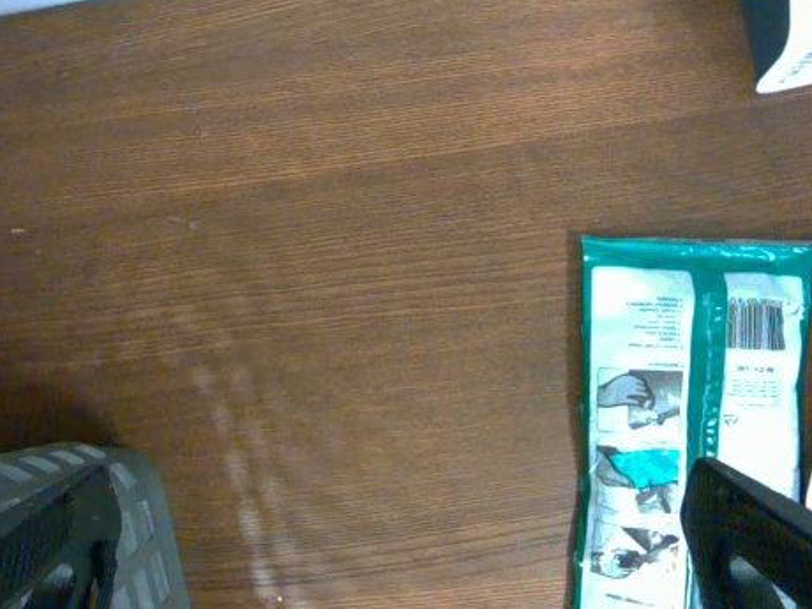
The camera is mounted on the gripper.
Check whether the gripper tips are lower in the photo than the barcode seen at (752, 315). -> Yes
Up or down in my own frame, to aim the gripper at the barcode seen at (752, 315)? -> Down
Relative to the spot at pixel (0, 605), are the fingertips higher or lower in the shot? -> Higher
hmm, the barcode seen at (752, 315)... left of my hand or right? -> Right
